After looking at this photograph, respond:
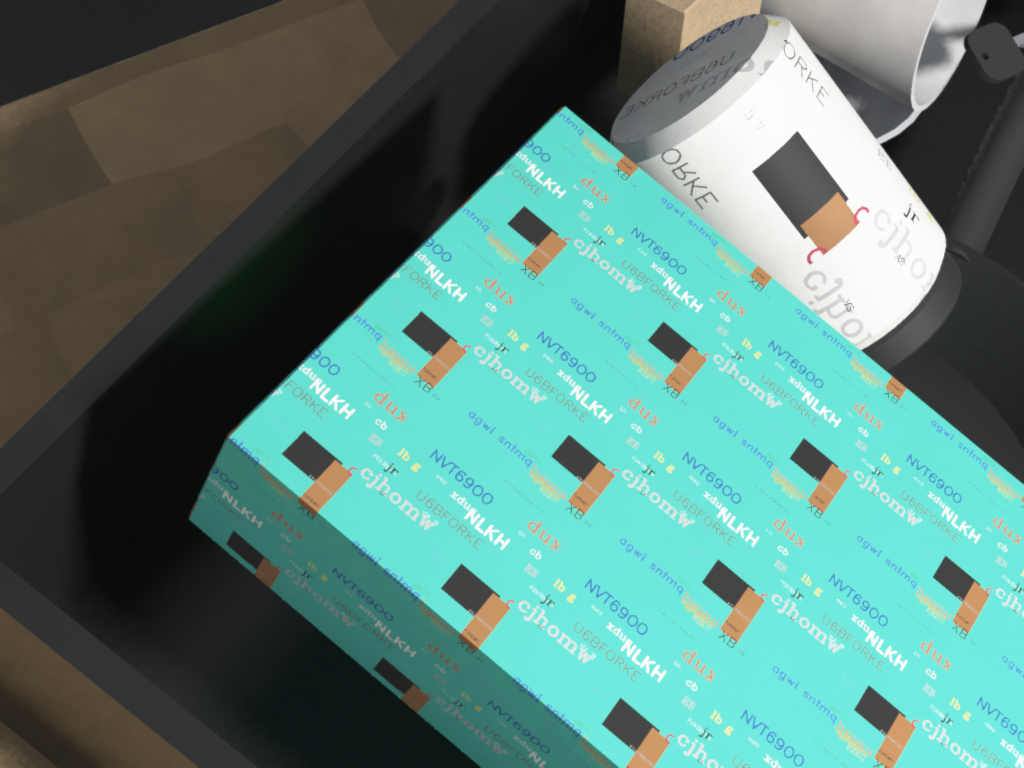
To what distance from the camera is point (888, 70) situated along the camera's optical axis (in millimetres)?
803

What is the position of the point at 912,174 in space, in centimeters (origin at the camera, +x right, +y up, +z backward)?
(20.4, 10.7, -88.0)

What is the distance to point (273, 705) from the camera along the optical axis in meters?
0.700

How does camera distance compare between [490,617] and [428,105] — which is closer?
[490,617]

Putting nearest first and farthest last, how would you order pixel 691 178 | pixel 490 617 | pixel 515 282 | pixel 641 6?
pixel 490 617
pixel 515 282
pixel 691 178
pixel 641 6

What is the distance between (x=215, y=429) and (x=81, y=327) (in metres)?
0.091

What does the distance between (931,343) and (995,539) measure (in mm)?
203

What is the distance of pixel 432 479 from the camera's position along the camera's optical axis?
0.523m

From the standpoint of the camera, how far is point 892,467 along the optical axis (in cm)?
59.0

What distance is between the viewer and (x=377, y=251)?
75.6cm

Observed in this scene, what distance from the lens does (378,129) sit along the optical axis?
2.098ft

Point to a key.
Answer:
[995,52]

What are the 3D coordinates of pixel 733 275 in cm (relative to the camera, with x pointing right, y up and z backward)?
(7.7, 3.8, -60.6)

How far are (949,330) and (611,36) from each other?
0.776 ft

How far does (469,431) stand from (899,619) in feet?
0.503

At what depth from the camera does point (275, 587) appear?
0.550 meters

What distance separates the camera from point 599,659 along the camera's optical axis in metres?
0.514

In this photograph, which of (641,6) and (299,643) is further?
(641,6)
